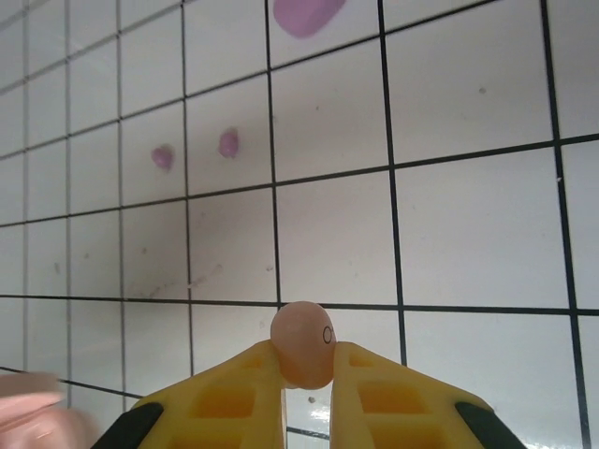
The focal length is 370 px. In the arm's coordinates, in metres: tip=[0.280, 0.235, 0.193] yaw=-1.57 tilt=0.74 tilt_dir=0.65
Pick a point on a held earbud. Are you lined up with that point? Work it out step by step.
Held earbud: pixel (302, 343)
Going straight down, the gripper lands at: (307, 364)
Gap right in the image ≈ 0.004 m
Gap up in the image ≈ 0.007 m
Image right, in the arm's axes = (cos(yaw), sin(yaw)) = (cos(-1.57), sin(-1.57)) = (0.001, -1.000)
Image up, in the arm's axes = (-sin(yaw), cos(yaw)) = (1.000, 0.001)
Move = gap right · image right + gap up · image up = 0.004 · (0.001, -1.000) + 0.007 · (1.000, 0.001) = (0.007, -0.004) m
New position = tip + move = (0.280, 0.235) + (0.007, -0.004) = (0.287, 0.231) m
Distance to move = √(0.007² + (-0.004)²) = 0.008 m
Lined up (within 0.02 m)? 0.008 < 0.02, so yes
